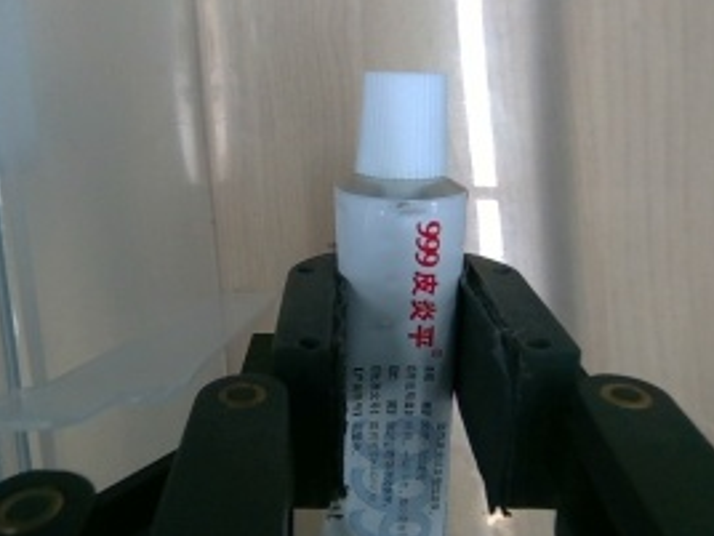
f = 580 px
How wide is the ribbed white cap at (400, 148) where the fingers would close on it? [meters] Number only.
0.014
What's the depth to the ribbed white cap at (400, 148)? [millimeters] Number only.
91
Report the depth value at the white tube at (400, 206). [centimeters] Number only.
8.7
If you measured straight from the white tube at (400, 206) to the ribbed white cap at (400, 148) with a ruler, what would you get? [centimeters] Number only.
1.1
